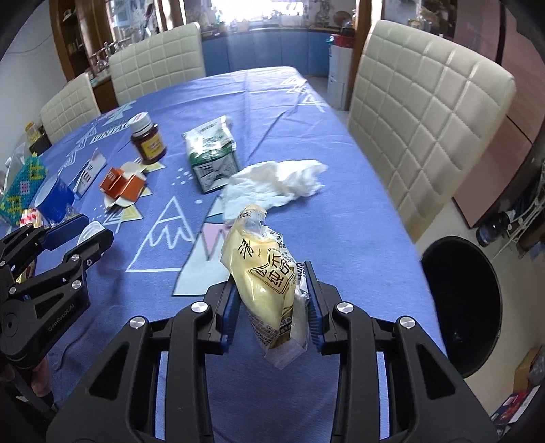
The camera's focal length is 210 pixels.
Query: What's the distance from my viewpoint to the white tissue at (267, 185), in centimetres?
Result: 19.0 centimetres
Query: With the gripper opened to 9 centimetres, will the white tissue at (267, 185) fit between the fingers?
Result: yes
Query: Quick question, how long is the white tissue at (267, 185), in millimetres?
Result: 97 millimetres
